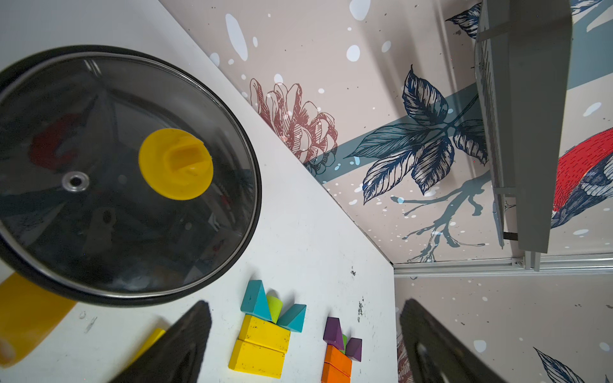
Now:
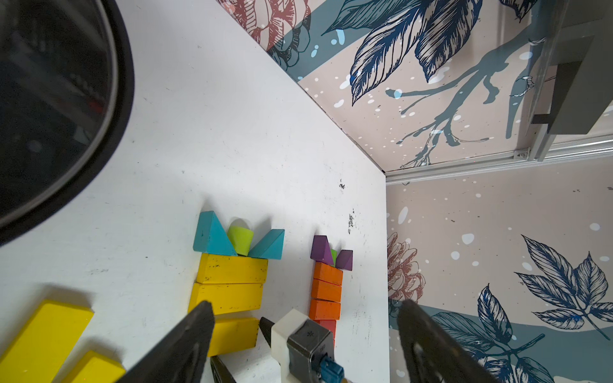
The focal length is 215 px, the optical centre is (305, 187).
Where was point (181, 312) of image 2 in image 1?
[225, 363]
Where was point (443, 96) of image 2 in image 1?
[438, 206]
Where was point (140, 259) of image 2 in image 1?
hidden
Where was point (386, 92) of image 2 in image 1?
[391, 198]
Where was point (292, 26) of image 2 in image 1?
[323, 151]
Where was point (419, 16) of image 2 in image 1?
[411, 155]
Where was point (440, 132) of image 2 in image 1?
[440, 234]
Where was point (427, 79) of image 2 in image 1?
[423, 193]
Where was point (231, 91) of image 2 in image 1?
[279, 192]
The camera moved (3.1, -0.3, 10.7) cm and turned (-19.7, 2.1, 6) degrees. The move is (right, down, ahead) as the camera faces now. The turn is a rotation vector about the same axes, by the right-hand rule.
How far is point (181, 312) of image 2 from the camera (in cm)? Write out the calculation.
Match in image 1: (225, 363)
Lens distortion: small, but non-square pixels can throw off triangulation
Depth by eye ≈ 22.4 cm
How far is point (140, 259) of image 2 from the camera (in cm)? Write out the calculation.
Match in image 1: hidden, so can't triangulate
Depth by eye ≈ 20.1 cm
